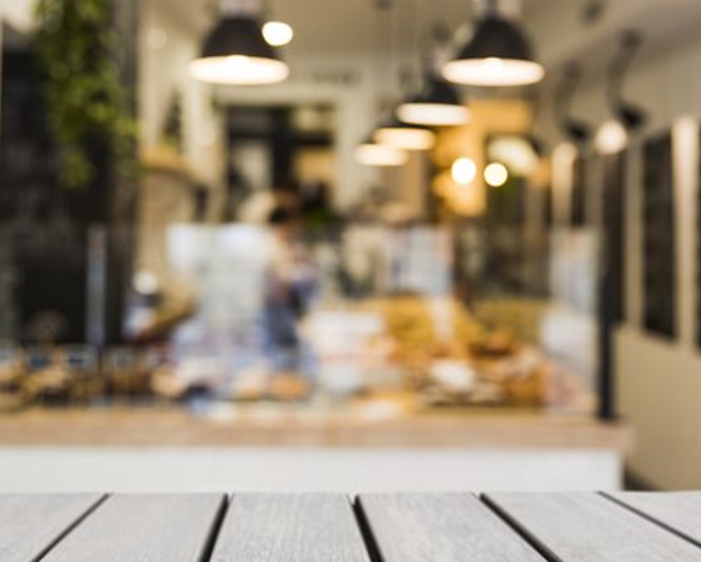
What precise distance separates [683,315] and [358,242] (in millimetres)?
2478

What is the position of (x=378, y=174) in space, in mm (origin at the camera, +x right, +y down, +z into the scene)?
(268, -1013, 10674)

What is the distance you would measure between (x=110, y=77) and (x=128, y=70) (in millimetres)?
544

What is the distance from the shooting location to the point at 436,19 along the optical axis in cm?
812

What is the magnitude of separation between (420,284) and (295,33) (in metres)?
5.10

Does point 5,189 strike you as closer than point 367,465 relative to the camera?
No

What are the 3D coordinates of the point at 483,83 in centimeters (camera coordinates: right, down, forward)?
(40, -59, 337)

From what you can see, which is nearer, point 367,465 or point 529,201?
point 367,465

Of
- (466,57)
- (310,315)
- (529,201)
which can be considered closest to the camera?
(466,57)

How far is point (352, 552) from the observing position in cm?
102

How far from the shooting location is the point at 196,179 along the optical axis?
323 inches

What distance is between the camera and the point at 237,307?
386 cm

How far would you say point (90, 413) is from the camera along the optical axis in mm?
3374

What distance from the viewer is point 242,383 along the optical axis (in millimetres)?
3615

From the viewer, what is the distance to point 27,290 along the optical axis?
354 cm

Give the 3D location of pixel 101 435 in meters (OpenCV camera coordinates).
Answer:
(-0.73, 0.45, 3.28)

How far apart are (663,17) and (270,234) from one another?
232 centimetres

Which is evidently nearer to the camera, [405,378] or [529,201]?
[405,378]

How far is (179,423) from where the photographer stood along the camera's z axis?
3319 mm

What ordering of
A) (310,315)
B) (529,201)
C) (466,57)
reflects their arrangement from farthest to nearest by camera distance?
(529,201)
(310,315)
(466,57)

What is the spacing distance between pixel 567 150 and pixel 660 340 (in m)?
2.22

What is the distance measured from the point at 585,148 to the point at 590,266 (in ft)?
12.9

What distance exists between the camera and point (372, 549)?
3.53ft
